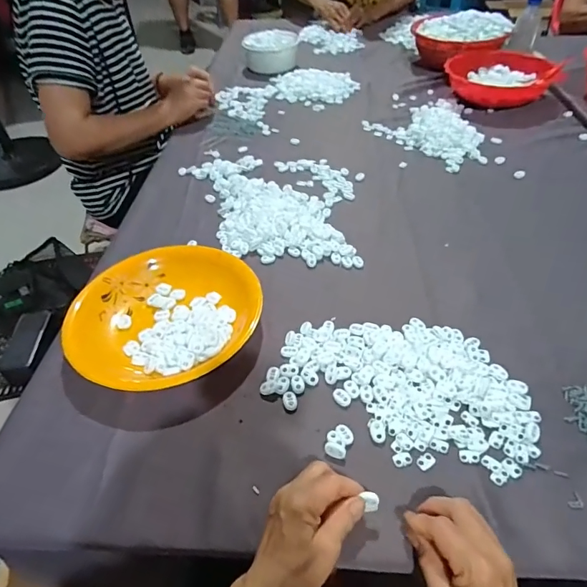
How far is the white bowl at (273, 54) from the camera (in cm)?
126.8
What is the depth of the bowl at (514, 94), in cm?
105.5
